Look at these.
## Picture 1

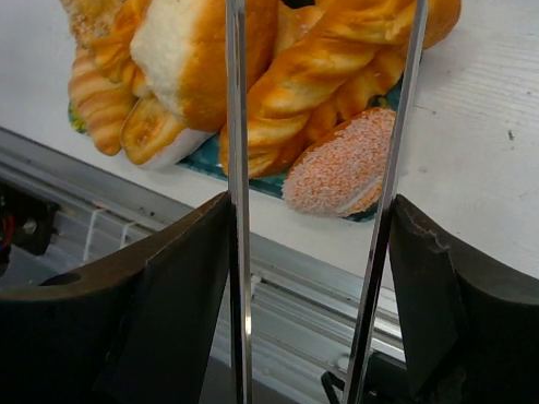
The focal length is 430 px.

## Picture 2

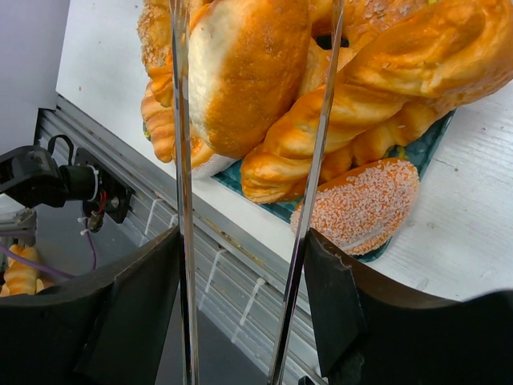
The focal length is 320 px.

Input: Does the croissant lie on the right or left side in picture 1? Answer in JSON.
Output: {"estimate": "left"}
